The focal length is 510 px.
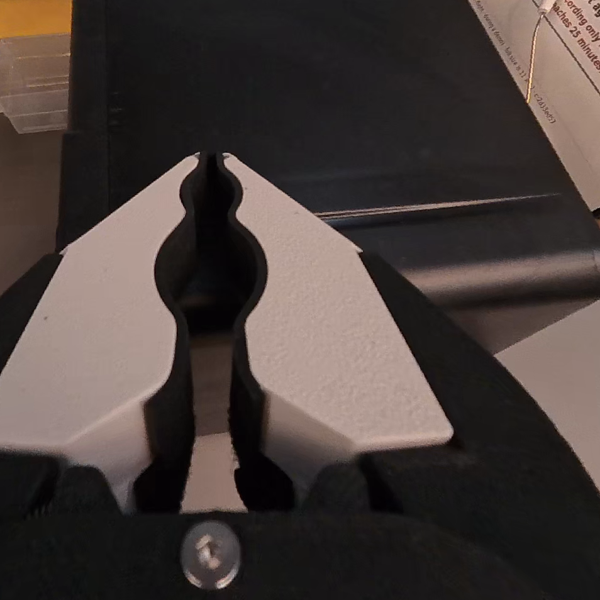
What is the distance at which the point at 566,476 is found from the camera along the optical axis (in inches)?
2.83

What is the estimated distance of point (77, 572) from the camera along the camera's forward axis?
52 millimetres

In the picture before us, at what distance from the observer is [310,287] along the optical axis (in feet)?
0.30

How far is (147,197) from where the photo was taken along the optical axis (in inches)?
4.17

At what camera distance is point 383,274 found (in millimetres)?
95

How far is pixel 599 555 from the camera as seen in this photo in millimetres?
66

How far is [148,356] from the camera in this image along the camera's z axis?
7.6 centimetres

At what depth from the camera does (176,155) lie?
147 mm
